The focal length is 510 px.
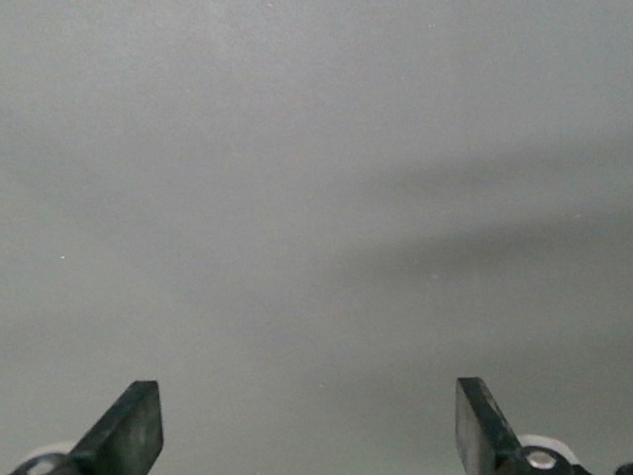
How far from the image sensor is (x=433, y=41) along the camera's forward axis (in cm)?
45.8

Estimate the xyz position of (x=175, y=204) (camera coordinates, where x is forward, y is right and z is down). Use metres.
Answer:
(0.527, -0.143, -0.034)

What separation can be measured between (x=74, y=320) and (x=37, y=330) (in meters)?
0.047

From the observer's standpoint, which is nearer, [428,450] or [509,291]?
[509,291]

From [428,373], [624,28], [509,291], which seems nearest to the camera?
[624,28]

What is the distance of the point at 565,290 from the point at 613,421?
184 millimetres

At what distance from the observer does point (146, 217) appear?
1.750ft

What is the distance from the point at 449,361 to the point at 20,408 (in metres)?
0.504

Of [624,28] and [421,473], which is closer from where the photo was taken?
[624,28]

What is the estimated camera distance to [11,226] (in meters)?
0.547

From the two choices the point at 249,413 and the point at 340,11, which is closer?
the point at 340,11

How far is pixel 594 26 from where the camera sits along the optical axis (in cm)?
44.3

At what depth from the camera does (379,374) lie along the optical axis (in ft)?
1.891

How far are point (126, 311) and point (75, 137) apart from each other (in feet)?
0.628

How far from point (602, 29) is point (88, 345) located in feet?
2.031

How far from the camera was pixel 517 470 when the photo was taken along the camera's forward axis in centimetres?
10.4

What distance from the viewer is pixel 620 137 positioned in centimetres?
47.4

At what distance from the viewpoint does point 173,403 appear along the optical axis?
607 mm

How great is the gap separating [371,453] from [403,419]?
0.061 meters

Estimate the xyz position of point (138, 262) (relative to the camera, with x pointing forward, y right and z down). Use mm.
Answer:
(550, -187, 26)

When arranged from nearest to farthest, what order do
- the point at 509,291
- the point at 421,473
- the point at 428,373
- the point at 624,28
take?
1. the point at 624,28
2. the point at 509,291
3. the point at 428,373
4. the point at 421,473

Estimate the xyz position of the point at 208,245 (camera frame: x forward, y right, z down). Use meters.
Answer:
(0.539, -0.112, 0.008)

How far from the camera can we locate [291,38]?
46.7 centimetres
